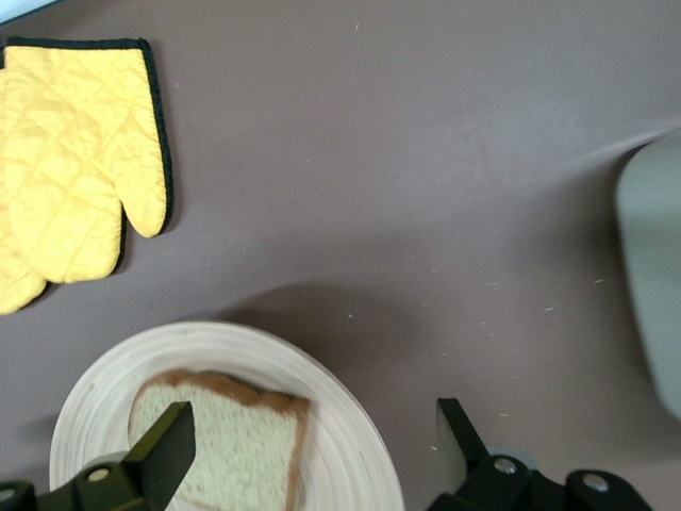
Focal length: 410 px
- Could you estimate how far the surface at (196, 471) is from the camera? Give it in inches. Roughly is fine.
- The surface at (196, 471) appears at a camera distance of 13 in.
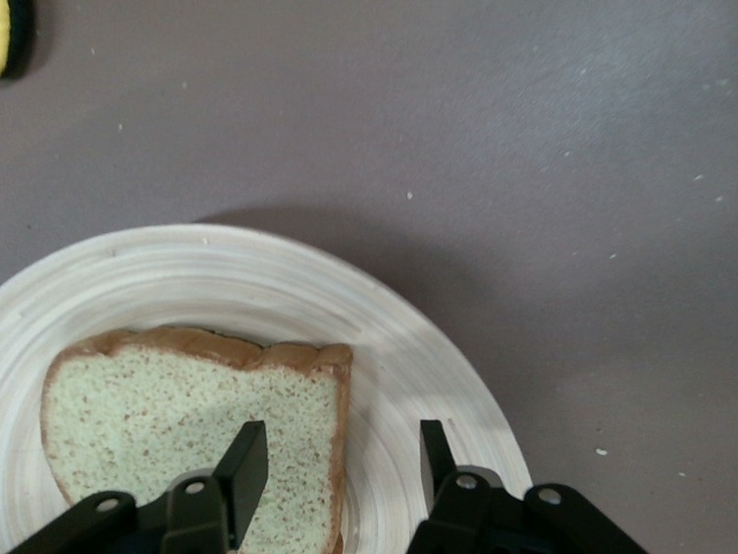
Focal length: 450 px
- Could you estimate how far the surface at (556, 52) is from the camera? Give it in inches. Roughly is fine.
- The surface at (556, 52) appears at a camera distance of 8 in.
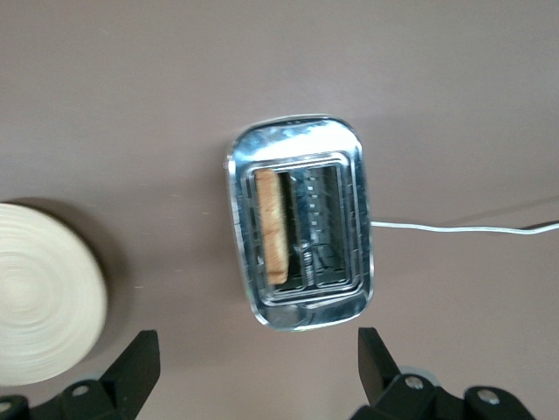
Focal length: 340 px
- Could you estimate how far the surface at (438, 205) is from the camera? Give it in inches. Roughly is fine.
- The surface at (438, 205) appears at a camera distance of 23 in.
